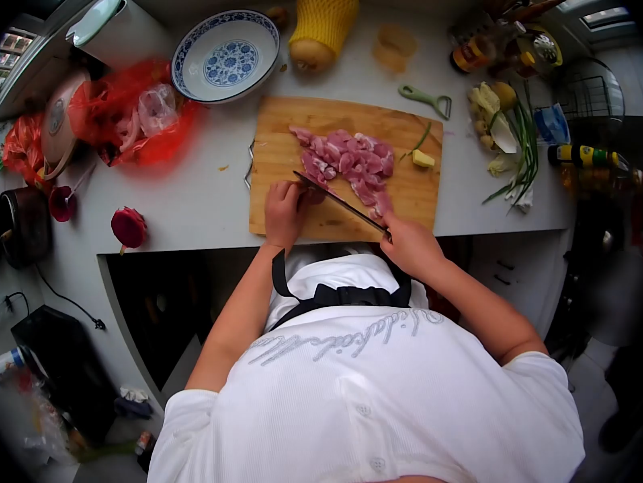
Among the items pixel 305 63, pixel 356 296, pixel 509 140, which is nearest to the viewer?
pixel 356 296

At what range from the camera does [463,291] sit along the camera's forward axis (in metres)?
0.301

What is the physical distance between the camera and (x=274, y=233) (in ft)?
1.439

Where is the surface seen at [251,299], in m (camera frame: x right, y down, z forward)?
(-0.111, 0.091, 0.373)

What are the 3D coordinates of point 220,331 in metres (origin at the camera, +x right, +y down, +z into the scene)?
(-0.151, 0.133, 0.329)

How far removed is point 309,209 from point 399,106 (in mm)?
299

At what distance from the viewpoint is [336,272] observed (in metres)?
0.385

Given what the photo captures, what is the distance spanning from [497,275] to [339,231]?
1.046 meters

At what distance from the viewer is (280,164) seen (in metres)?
0.439

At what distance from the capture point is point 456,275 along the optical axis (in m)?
0.309

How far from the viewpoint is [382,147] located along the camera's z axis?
446 mm

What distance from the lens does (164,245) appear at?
1.643 feet

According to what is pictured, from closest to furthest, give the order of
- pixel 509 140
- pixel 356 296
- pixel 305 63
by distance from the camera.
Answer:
pixel 356 296 → pixel 305 63 → pixel 509 140

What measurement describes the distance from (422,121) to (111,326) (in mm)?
1036

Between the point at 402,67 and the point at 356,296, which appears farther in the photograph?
the point at 402,67

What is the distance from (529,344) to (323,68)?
0.596 meters

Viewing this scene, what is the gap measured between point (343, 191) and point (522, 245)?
951mm

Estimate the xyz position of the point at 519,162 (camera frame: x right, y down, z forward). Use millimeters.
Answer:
(496, -196, 447)

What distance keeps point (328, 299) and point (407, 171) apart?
1.023ft

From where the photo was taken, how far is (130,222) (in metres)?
0.410

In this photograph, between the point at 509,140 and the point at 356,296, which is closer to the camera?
the point at 356,296

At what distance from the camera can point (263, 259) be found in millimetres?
432
